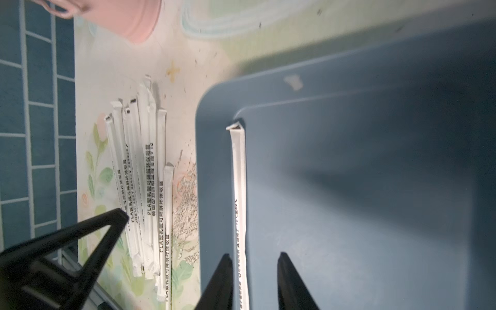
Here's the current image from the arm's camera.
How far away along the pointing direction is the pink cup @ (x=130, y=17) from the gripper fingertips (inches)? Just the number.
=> 7.4
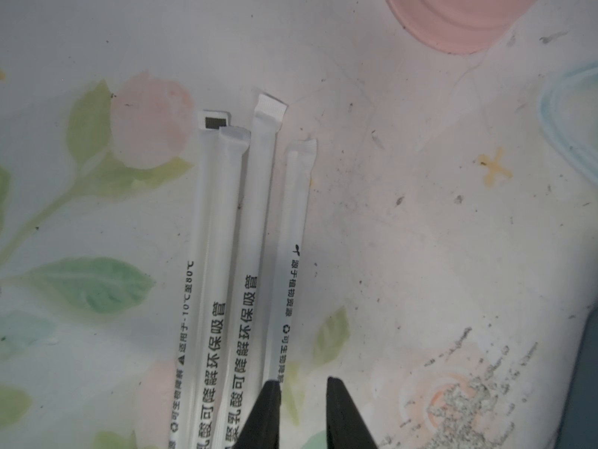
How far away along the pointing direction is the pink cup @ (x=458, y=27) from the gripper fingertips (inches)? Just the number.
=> 3.8
